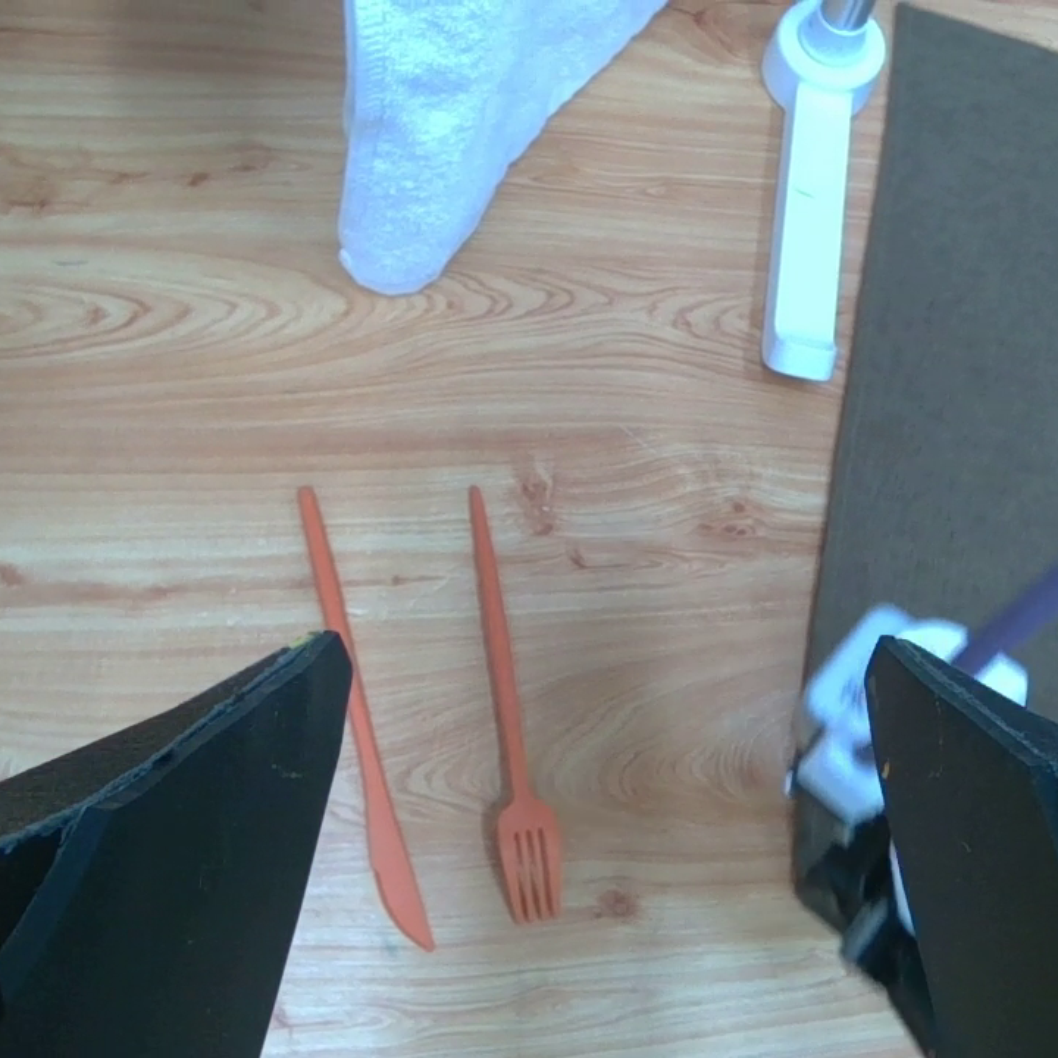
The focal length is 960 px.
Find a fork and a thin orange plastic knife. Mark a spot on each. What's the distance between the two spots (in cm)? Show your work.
Fork: at (529, 825), depth ≈ 36.8 cm
Thin orange plastic knife: at (393, 864), depth ≈ 36.6 cm
Offset in the image plane ≈ 5.5 cm
Depth offset = 36.8 − 36.6 = 0.2 cm
Total distance = √(offset in the image plane² + depth offset²) = √(5.5² + 0.2²) = 5.5 cm
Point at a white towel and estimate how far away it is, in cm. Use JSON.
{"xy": [470, 68], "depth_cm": 28.7}
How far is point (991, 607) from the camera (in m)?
0.444
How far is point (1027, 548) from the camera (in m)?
0.456
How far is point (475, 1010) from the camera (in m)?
0.360
